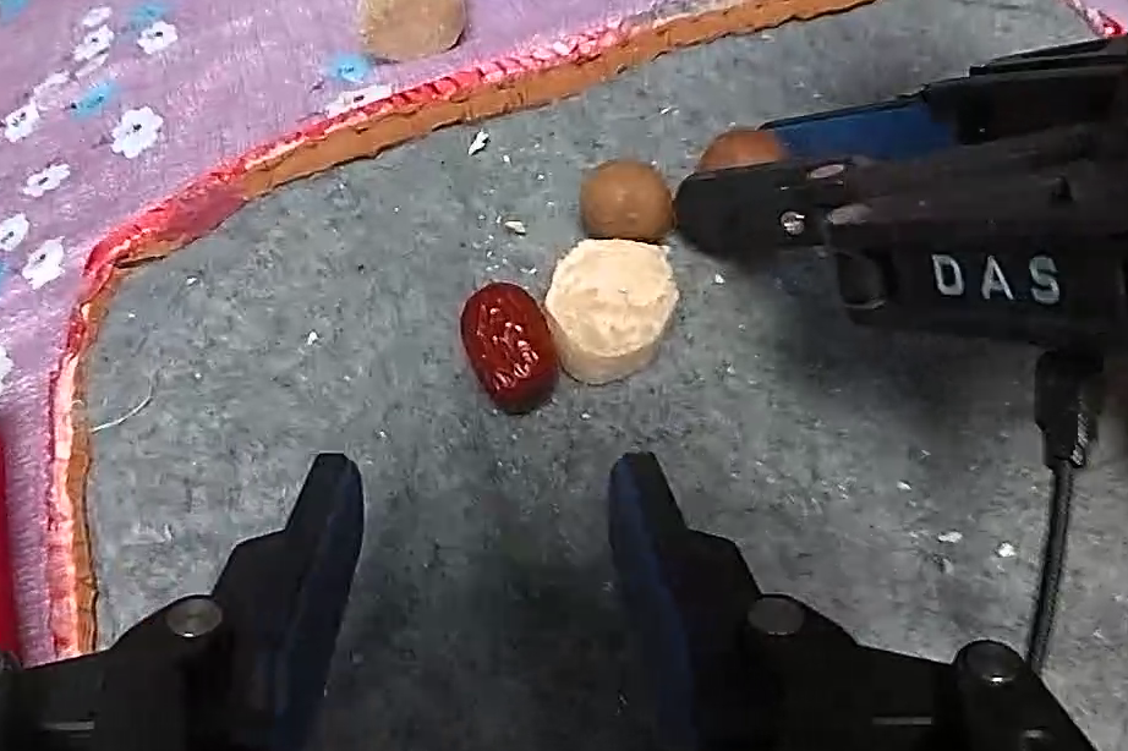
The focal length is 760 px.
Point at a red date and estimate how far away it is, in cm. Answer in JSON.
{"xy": [512, 349], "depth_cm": 15.7}
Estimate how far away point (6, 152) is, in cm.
27.6
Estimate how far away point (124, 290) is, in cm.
19.8
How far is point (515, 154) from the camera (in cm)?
21.0
